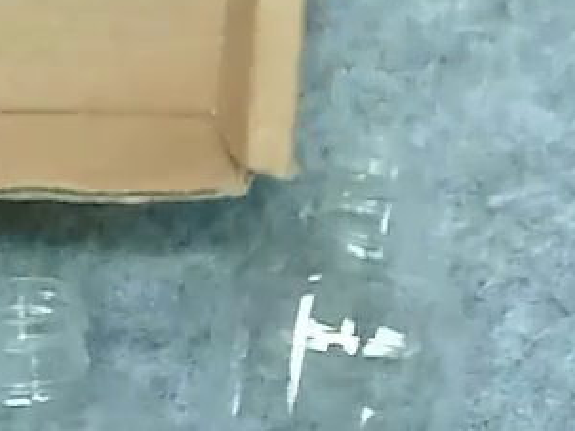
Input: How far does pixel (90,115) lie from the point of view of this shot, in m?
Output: About 0.145m
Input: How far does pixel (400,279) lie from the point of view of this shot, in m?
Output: About 0.157m
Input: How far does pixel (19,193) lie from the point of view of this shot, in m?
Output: About 0.110m
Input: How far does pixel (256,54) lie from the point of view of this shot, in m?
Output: About 0.105m
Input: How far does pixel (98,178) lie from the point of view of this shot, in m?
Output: About 0.112m
